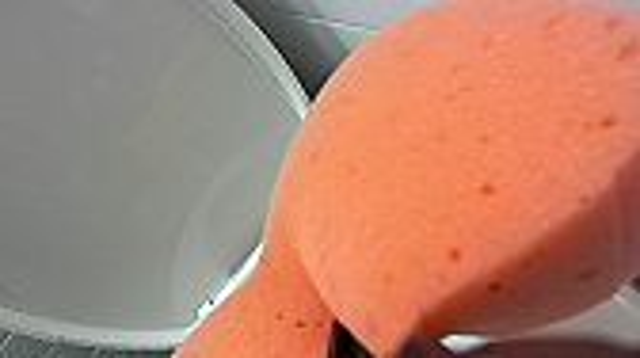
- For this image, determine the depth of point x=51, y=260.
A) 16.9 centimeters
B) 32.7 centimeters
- B
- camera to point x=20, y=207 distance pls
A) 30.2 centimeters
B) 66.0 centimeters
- A
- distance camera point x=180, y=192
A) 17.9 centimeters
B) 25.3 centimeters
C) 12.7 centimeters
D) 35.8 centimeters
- D
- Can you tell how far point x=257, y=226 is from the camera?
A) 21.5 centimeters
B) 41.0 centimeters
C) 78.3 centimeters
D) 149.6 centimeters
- B
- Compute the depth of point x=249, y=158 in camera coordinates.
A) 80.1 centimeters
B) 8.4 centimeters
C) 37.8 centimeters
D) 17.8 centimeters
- C
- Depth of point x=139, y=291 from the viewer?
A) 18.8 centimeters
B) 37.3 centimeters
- B
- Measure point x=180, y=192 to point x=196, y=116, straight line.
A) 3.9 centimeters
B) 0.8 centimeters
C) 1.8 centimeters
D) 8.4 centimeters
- D
